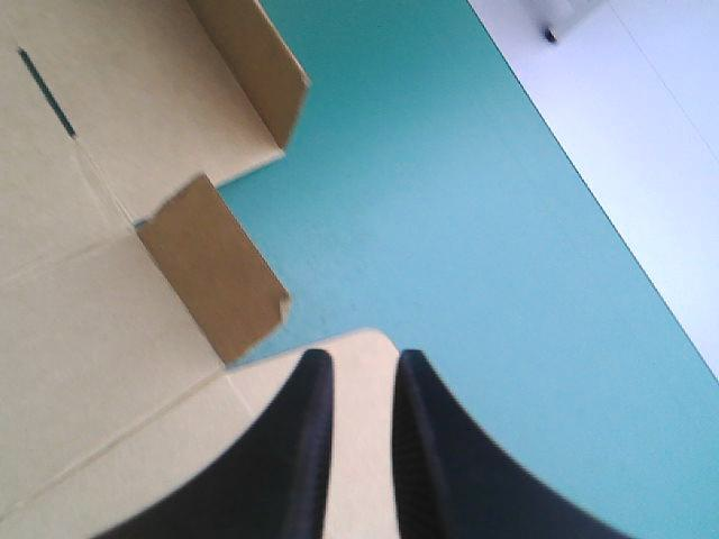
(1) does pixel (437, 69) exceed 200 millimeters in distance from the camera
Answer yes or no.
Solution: Yes
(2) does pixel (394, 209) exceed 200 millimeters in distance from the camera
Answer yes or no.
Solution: Yes
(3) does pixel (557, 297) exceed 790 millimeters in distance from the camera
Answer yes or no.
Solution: No
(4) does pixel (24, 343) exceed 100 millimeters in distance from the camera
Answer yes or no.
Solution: Yes
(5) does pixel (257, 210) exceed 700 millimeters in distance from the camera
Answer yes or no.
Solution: No
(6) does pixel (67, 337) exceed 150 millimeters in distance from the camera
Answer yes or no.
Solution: Yes
